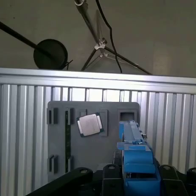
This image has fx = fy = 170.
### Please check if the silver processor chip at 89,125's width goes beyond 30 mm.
yes

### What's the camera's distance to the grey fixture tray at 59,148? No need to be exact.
372 mm

